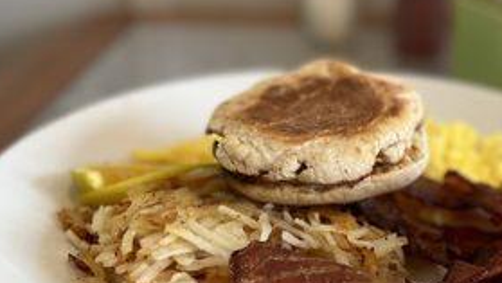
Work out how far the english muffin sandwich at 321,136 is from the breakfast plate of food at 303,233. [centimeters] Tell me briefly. That's roughly 4.6 centimeters.
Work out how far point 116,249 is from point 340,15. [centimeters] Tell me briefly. That's roughly 45.4 centimeters.
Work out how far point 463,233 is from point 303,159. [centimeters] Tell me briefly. That's roughly 8.9 centimeters.
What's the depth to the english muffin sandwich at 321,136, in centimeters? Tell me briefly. Around 54.1 centimeters.
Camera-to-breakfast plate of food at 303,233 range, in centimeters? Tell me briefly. Roughly 53.5 centimeters.
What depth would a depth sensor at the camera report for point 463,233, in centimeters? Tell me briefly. Depth: 56.5 centimeters.
